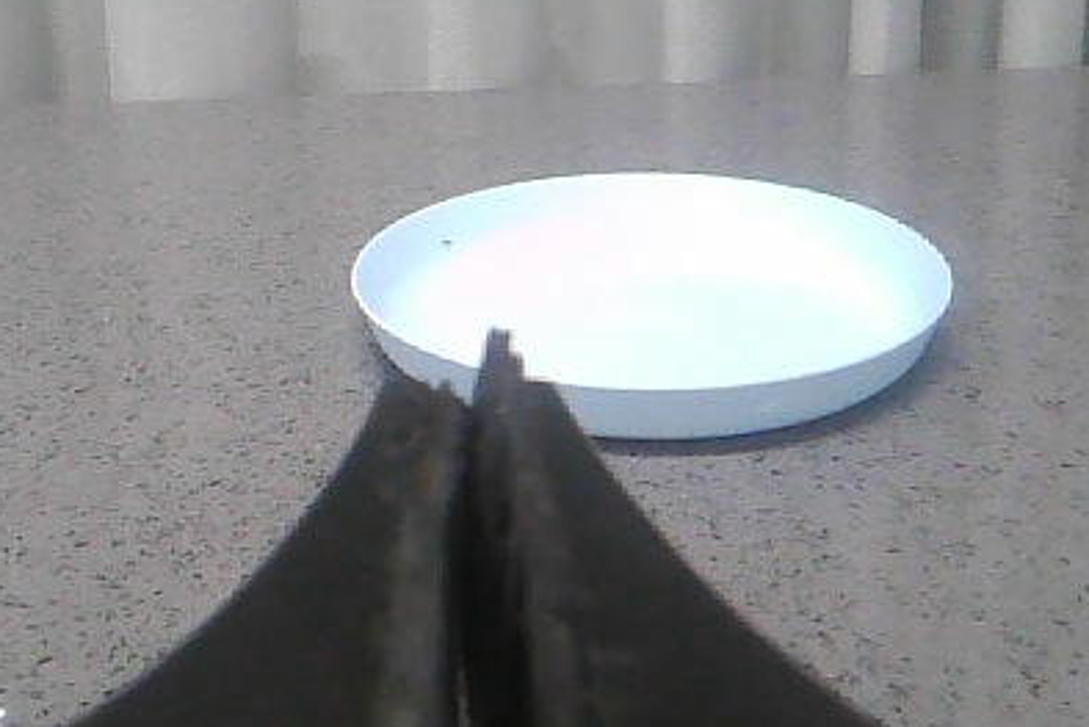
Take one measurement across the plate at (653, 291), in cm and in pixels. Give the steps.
Physical size: about 17.4 cm
Opposite edges: (360, 306), (949, 306)
Apparent size = 949 - 360 = 589 px
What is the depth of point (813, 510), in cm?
32.1
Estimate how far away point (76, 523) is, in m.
0.328
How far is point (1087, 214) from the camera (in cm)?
51.8
